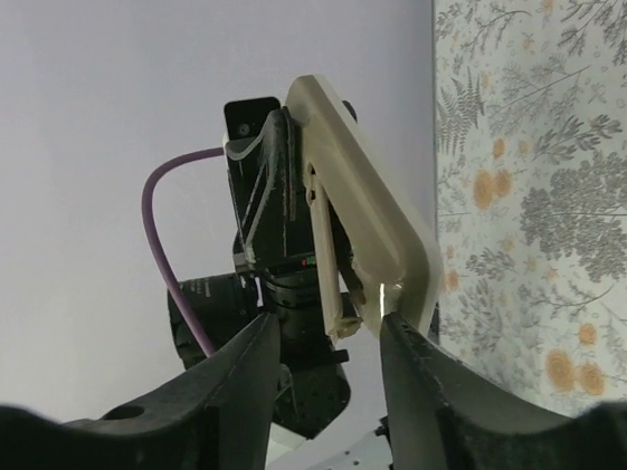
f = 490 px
fingertip-to-beige battery cover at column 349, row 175 lateral offset = Right 0.7 cm
the beige battery cover z-depth = 16.9 cm
